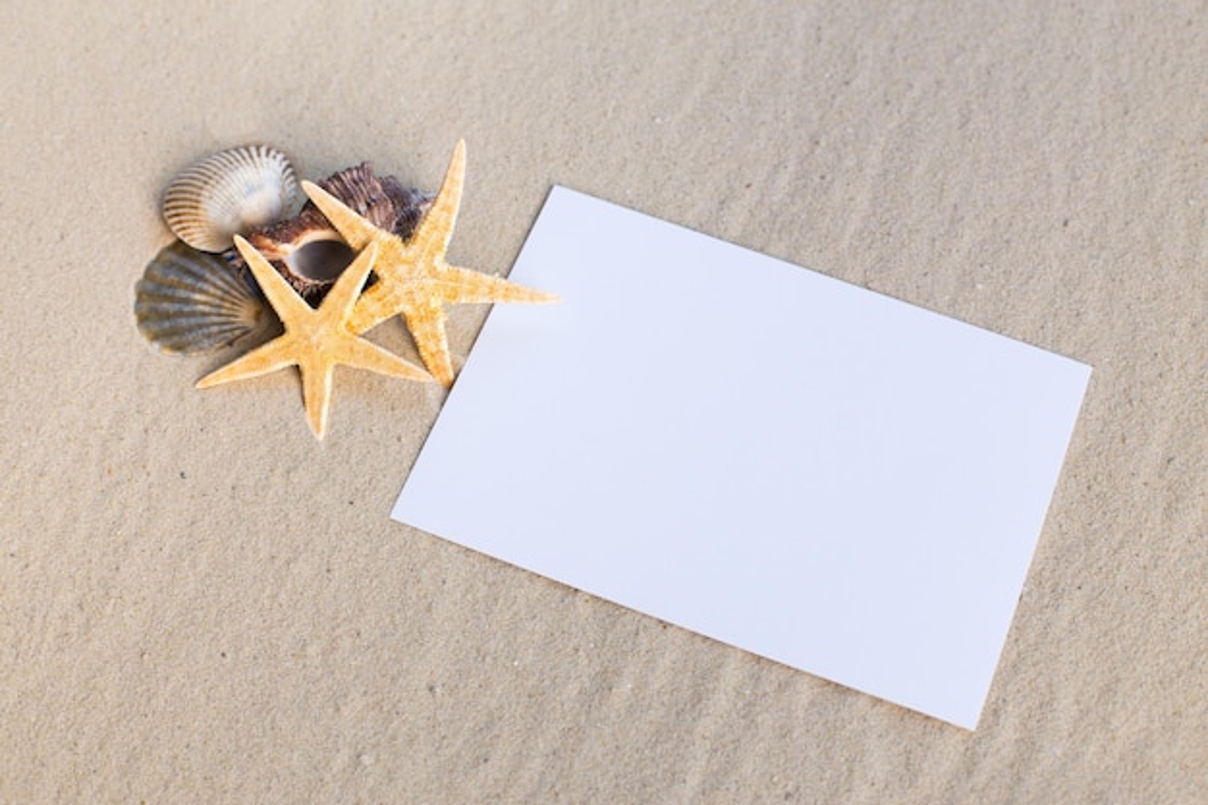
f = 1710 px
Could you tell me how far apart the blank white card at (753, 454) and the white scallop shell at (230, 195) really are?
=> The distance is about 15.2 cm.
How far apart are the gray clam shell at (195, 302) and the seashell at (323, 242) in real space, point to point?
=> Estimated: 3.6 cm.
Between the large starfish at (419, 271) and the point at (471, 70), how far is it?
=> Roughly 6.9 cm in a straight line.
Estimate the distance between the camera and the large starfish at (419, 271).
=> 43.7 cm from the camera.
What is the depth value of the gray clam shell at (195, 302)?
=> 44.6 cm.
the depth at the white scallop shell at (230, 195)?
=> I'd say 44.7 cm.
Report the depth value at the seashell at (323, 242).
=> I'd estimate 45.2 cm.
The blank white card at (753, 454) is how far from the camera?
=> Somewhere near 44.1 cm.
